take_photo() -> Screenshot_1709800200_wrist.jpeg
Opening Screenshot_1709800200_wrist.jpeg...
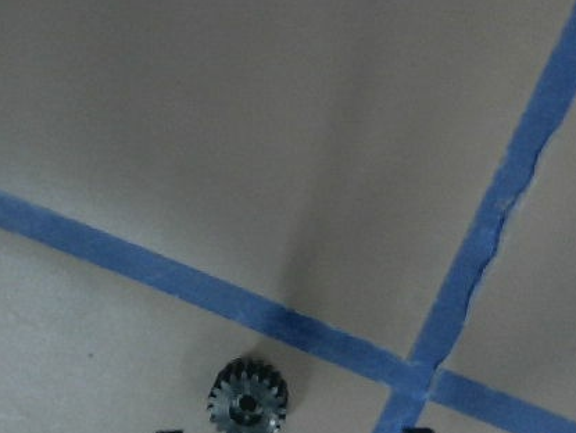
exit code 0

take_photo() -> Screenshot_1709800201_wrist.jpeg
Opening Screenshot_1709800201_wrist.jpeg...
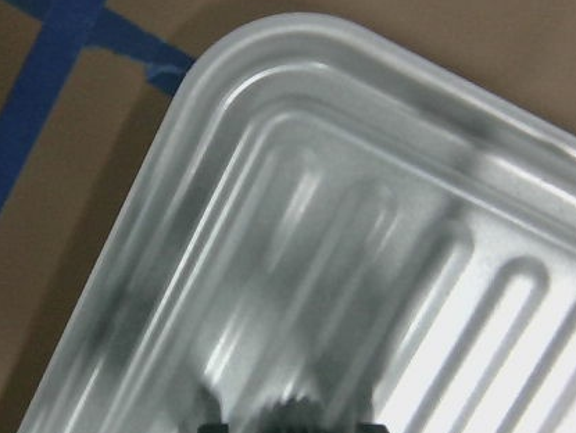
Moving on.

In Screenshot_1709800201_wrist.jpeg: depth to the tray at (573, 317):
15.8cm
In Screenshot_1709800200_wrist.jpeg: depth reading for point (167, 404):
18.6cm
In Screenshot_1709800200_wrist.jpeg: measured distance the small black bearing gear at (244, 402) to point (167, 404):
2.5cm
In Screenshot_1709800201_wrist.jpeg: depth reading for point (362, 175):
14.9cm
